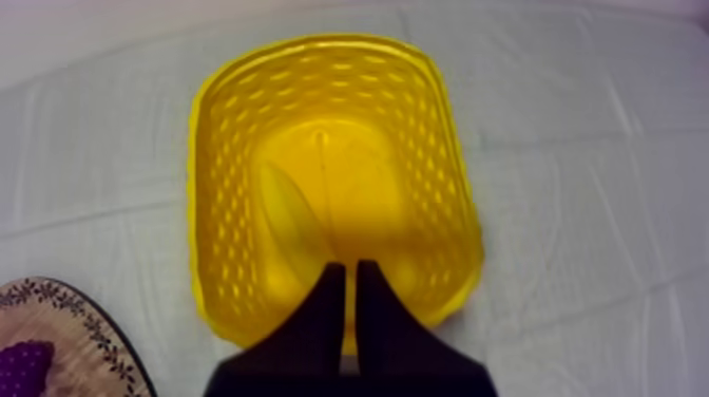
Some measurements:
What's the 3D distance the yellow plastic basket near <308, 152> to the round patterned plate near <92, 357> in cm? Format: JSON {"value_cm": 28.6}
